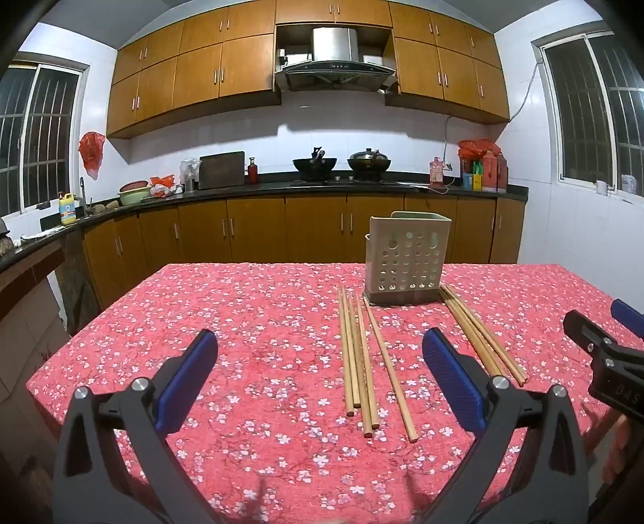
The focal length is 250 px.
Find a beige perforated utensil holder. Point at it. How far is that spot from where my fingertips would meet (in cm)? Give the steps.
Where the fingertips would meet: at (320, 327), depth ≈ 13.1 cm
Beige perforated utensil holder: at (405, 244), depth ≈ 36.2 cm
Ahead = object depth − fingertip depth = 36.2 − 13.1 = 23.1 cm
Right of the fingertips ≈ 12.9 cm
Down from the fingertips ≈ -6.2 cm
Straight-line distance = √(ahead² + right² + down²) = √(23.1² + 12.9² + (-6.2)²) = 27.2 cm
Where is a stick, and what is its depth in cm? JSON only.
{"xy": [412, 435], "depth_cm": 16.5}
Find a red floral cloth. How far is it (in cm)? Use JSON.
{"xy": [267, 443], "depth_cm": 16.8}
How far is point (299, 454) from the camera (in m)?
0.160
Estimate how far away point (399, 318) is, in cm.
35.7
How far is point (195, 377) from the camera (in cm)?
8.4
